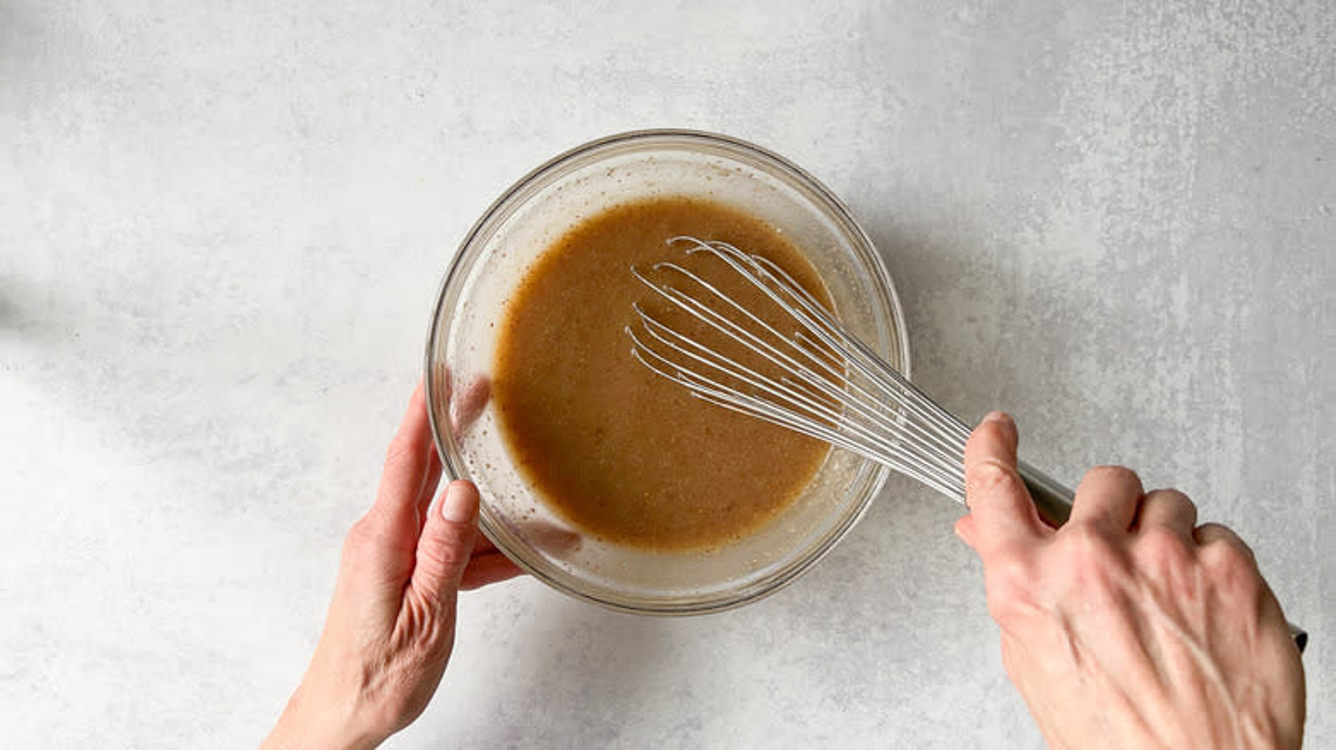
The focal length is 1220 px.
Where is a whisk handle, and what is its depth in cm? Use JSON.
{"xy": [1062, 509], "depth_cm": 39.2}
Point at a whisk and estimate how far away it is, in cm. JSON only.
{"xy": [812, 375], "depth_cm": 45.8}
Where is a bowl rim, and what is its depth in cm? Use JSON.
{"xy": [465, 266], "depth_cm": 48.2}
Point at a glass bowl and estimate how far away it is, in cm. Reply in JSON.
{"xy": [506, 271], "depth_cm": 50.5}
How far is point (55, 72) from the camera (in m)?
0.526
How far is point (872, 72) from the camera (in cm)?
51.3
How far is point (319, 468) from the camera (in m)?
0.521
